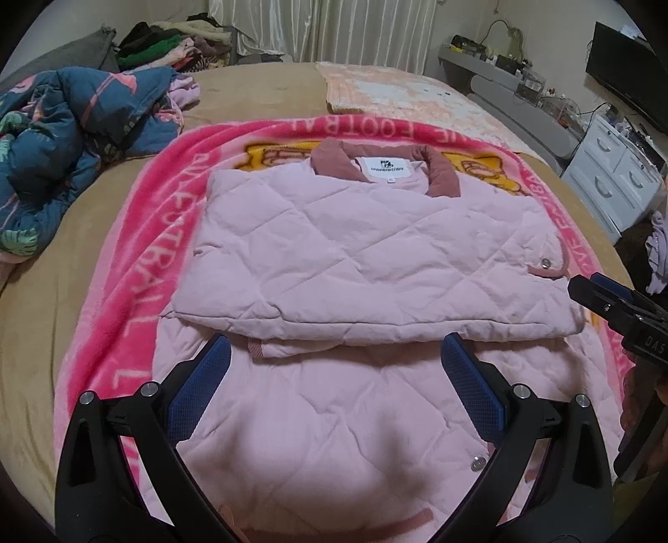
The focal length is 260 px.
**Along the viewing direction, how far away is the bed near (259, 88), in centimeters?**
74.7 cm.

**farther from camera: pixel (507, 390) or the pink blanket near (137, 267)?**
The pink blanket near (137, 267).

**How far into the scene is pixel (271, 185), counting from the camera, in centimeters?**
25.9 cm.

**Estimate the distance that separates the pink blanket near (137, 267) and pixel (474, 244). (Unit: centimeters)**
38.2 cm.

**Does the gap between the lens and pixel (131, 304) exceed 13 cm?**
Yes.

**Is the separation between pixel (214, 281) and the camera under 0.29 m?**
Yes.

